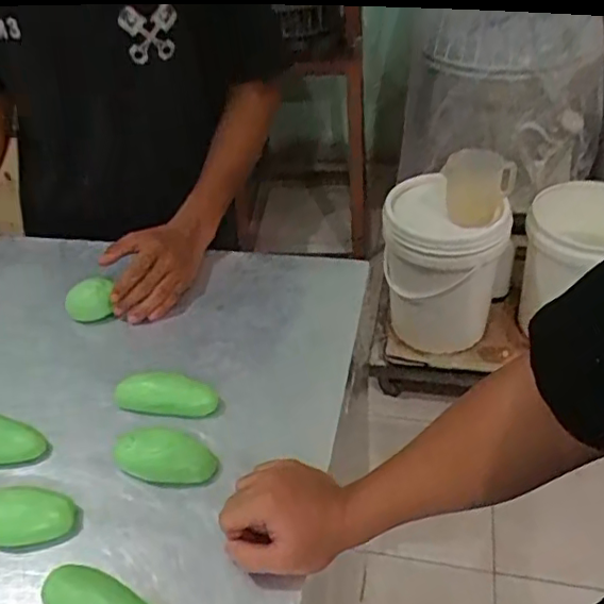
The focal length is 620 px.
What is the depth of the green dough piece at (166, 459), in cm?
60.3
